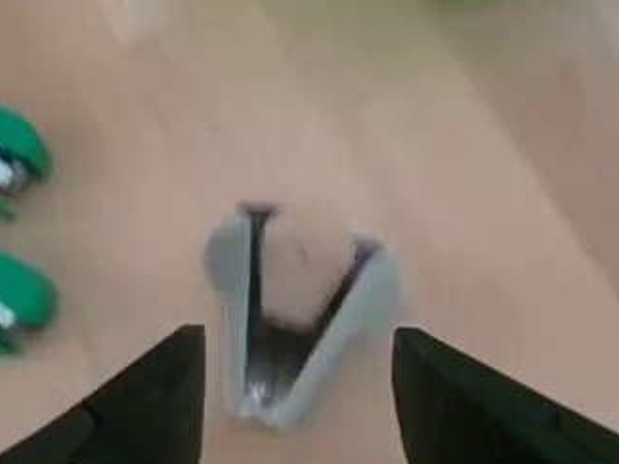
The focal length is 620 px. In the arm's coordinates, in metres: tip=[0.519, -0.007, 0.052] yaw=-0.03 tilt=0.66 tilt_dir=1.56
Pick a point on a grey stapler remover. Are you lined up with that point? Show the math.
Grey stapler remover: at (279, 371)
Where the gripper would land if lowered vertically: (290, 389)
Offset right in the picture ≈ -0.003 m
Offset up in the picture ≈ 0.005 m
Picture right, in the arm's axes = (cos(yaw), sin(yaw)) = (cos(-0.03), sin(-0.03)) = (1.000, -0.030)
Picture up, in the arm's axes = (-sin(yaw), cos(yaw)) = (0.030, 1.000)
Move = offset right * picture right + offset up * picture up = -0.003 * (1.000, -0.030) + 0.005 * (0.030, 1.000) = (-0.003, 0.005) m
Target = tip + move = (0.519, -0.007) + (-0.003, 0.005) = (0.516, -0.002) m
Distance to move = sqrt((-0.003)^2 + 0.005^2) = 0.006 m
Lined up (within 0.02 m)? 0.006 < 0.02, so yes
